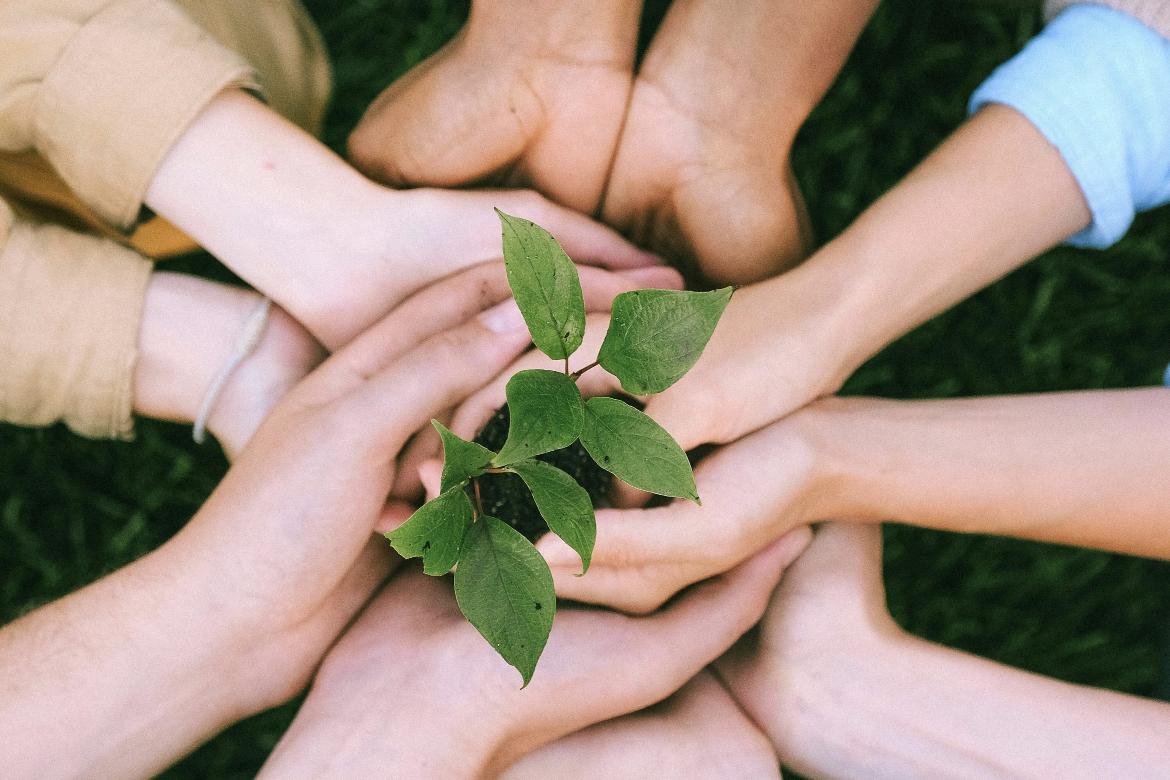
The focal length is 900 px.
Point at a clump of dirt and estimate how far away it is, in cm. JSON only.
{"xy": [517, 493], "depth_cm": 41.3}
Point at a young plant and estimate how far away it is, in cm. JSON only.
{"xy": [548, 428], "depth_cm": 27.9}
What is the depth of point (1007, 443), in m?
0.45
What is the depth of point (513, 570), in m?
0.29
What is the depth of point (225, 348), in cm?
53.5
